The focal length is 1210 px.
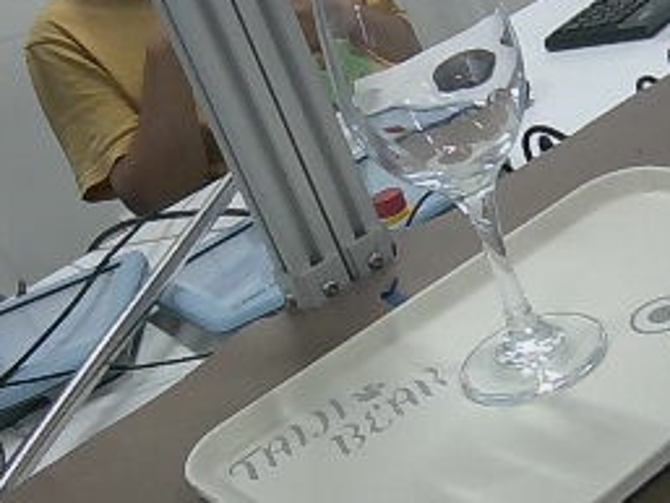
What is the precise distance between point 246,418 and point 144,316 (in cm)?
44.1

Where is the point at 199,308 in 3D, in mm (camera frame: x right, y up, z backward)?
(-109, -47, -999)

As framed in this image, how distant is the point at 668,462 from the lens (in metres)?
0.432

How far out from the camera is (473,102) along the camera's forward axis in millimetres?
490

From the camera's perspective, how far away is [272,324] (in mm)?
704

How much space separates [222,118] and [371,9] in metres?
0.198

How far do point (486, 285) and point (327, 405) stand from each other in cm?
11.4

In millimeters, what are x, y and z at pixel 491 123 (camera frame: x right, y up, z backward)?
(64, 52, -494)

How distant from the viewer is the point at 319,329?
67.1cm

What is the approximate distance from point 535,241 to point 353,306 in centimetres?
10.8

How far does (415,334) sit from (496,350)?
0.222ft

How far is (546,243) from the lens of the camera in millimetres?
658

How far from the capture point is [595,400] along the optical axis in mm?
498

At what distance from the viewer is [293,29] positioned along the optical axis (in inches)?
26.17

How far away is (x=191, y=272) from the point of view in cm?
108.9

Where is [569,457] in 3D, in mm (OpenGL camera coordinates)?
(92, -81, -467)

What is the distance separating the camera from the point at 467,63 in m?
0.485
